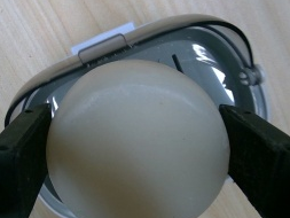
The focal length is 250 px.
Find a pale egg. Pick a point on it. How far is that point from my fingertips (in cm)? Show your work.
Where the fingertips would meet: at (132, 118), depth ≈ 11.2 cm
Pale egg: at (137, 148), depth ≈ 7.5 cm
Ahead = object depth - fingertip depth = 7.5 - 11.2 = -3.7 cm
Right of the fingertips ≈ -0.2 cm
Down from the fingertips ≈ 0.7 cm
Total distance = √(ahead² + right² + down²) = √((-3.7)² + (-0.2)² + 0.7²) = 3.8 cm
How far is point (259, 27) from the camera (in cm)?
16.3
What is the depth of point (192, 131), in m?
0.076
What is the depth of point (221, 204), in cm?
19.0
